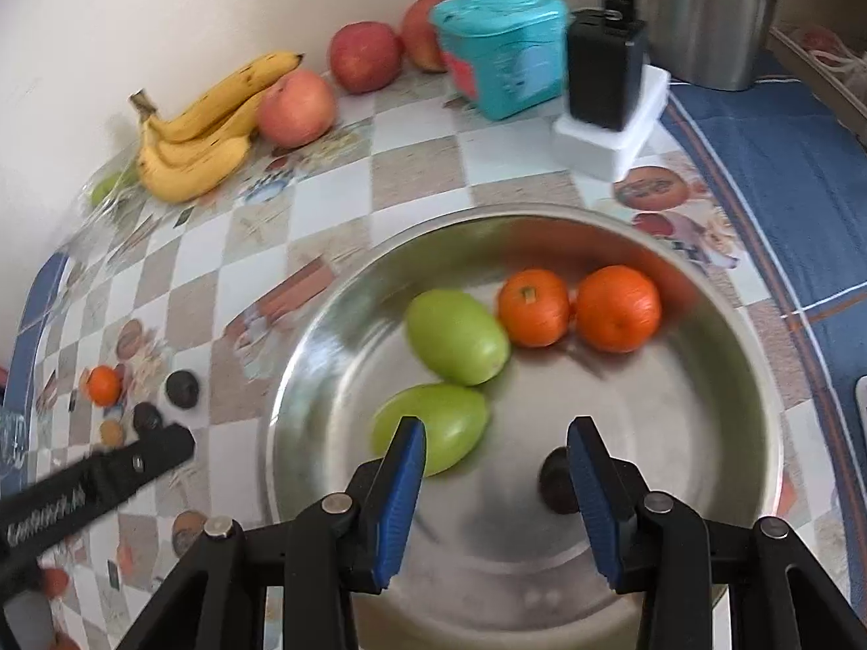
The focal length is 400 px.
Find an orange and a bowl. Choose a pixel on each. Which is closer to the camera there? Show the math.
Orange: pixel (533, 298), depth ≈ 17.9 cm
Bowl: pixel (496, 615), depth ≈ 14.8 cm
Comparison: 14.8 < 17.9
Answer: bowl
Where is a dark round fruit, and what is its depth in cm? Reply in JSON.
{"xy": [555, 479], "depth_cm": 15.4}
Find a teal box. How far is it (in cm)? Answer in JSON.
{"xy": [500, 37], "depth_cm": 20.9}
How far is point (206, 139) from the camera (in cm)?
30.9
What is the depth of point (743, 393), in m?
0.150
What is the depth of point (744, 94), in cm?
26.4
